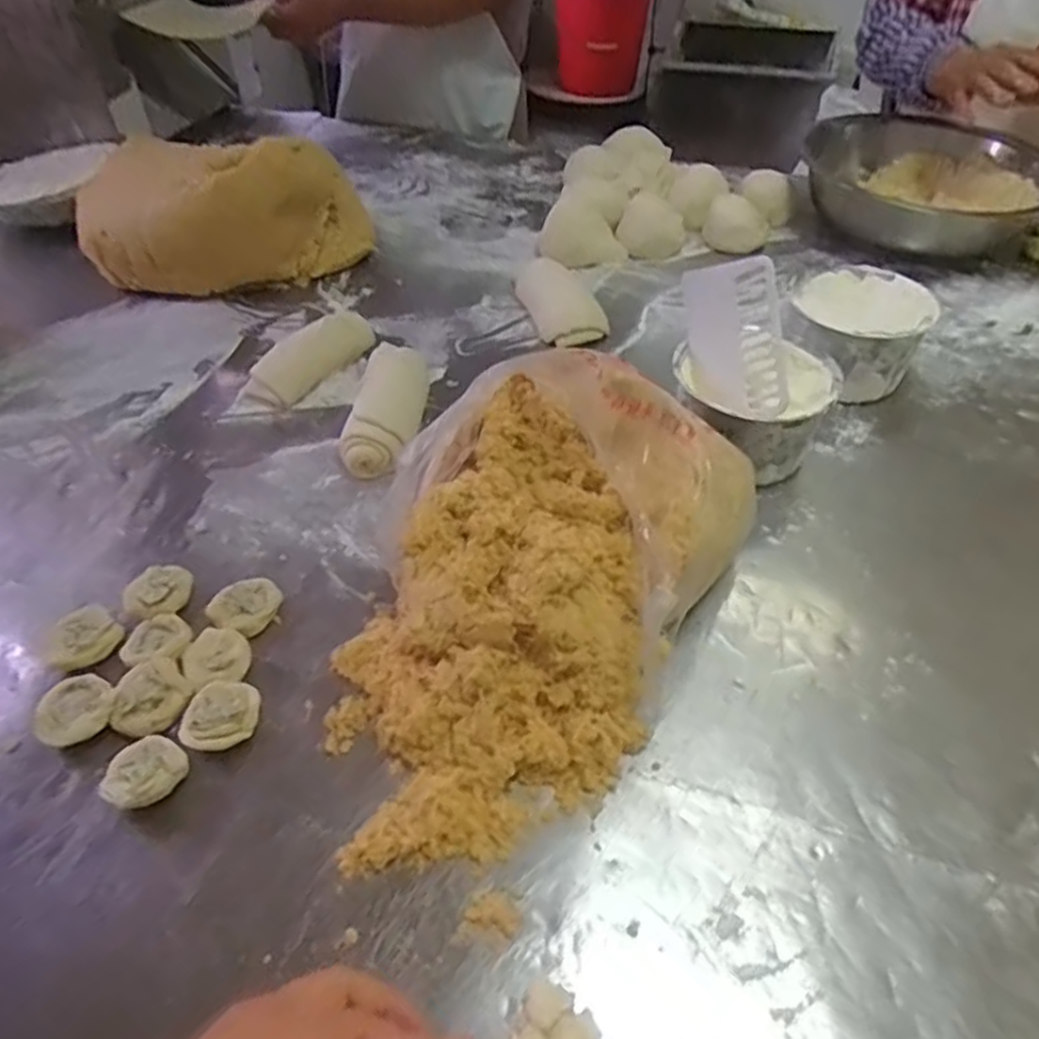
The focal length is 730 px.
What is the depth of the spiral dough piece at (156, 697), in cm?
53.6
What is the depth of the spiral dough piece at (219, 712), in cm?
52.8
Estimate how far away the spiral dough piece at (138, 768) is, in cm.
49.3
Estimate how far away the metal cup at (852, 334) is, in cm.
80.2
